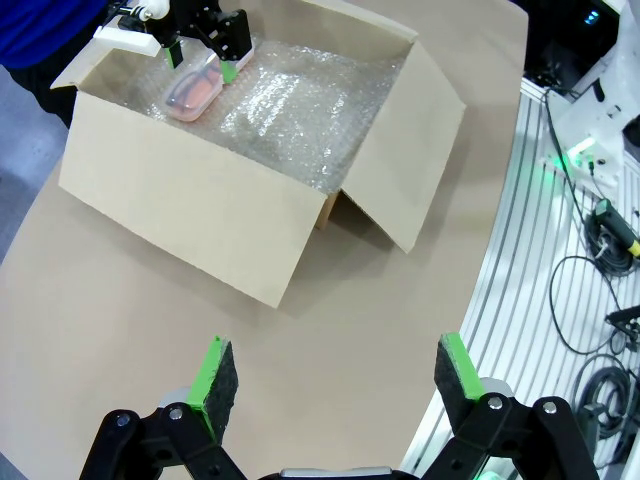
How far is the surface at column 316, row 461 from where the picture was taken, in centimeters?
Around 35.3 cm
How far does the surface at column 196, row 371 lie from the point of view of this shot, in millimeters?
Around 370 mm
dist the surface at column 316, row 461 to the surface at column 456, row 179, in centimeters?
Around 39.6 cm
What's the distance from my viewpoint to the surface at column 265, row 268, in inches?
Around 14.2 in
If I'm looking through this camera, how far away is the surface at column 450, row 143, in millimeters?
Around 433 mm
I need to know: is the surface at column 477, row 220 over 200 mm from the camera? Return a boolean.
True
